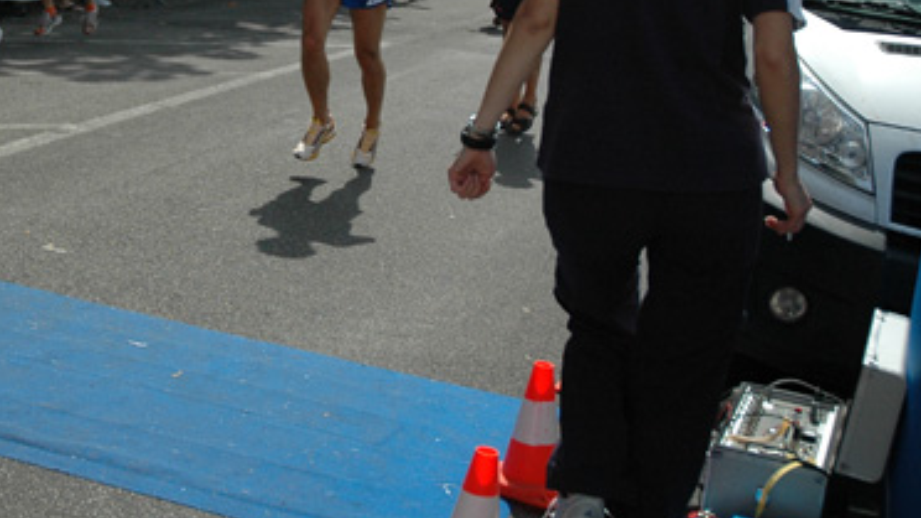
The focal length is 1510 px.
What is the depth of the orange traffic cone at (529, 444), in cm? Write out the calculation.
Endpoints: (538, 359), (524, 506)
True span ≈ 39.3 cm
Span in the image = √((538 - 524)² + (506 - 359)²) = 148 px
Depth = focal length · true span / span in the image = 1510 · 39.3 / 148 = 401.0 cm
